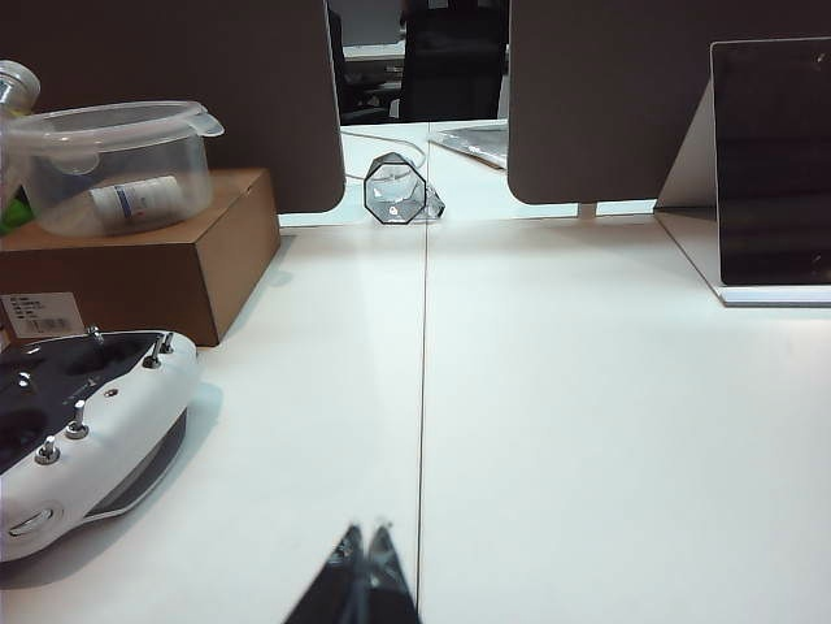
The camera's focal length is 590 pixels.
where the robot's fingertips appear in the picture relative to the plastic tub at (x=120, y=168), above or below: Below.
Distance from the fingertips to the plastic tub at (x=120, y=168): 17.6 inches.
